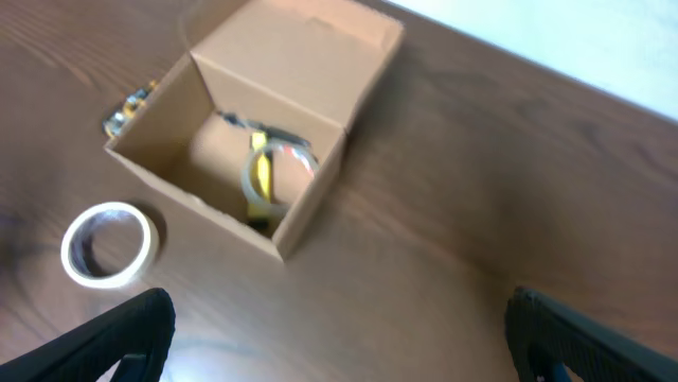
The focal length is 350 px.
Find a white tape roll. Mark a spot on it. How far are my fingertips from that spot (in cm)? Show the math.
Where the fingertips would meet: pixel (335, 315), depth: about 9.5 cm
White tape roll: pixel (109, 211), depth: about 38.7 cm
Ahead = object depth - fingertip depth = 38.7 - 9.5 = 29.2 cm
Right of the fingertips: about -25.6 cm
Down from the fingertips: about -1.0 cm
Total distance = sqrt(ahead^2 + right^2 + down^2) = sqrt(29.2^2 + (-25.6)^2 + (-1.0)^2) = 38.8 cm
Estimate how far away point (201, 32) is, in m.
0.379
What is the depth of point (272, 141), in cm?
42.4
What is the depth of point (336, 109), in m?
0.356
